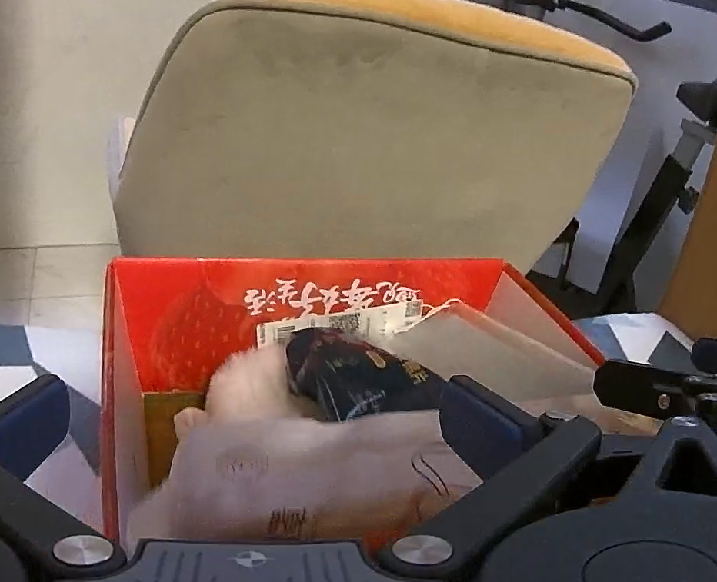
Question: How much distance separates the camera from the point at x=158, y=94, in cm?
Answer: Somewhere near 38.3 centimetres.

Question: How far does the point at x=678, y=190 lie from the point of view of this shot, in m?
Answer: Depth: 1.059 metres.

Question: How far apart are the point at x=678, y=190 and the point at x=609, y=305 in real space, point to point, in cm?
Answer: roughly 32.9 centimetres

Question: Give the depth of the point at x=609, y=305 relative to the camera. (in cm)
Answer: Roughly 127.5 centimetres.

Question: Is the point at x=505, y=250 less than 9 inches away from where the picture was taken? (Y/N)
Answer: N

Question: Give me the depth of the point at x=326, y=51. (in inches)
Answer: 13.9 inches from the camera.

